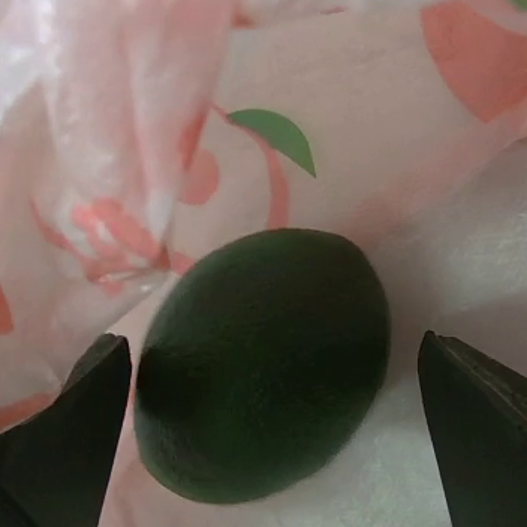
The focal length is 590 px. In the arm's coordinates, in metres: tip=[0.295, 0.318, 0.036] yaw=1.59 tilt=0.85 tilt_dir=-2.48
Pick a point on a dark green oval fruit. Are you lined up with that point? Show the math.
Dark green oval fruit: pixel (256, 339)
Spot straight below the gripper: (263, 341)
Gap right in the image ~ 0.007 m
Gap up in the image ~ 0.006 m
Image right, in the arm's axes = (cos(yaw), sin(yaw)) = (cos(1.59), sin(1.59)) = (-0.019, 1.000)
Image up, in the arm's axes = (-sin(yaw), cos(yaw)) = (-1.000, -0.019)
Move = gap right * image right + gap up * image up = 0.007 * (-0.019, 1.000) + 0.006 * (-1.000, -0.019) = (-0.006, 0.007) m
New position = tip + move = (0.295, 0.318) + (-0.006, 0.007) = (0.289, 0.325) m
Distance to move = sqrt((-0.006)**2 + 0.007**2) = 0.009 m
Lined up (within 0.02 m)? 0.009 < 0.02, so yes
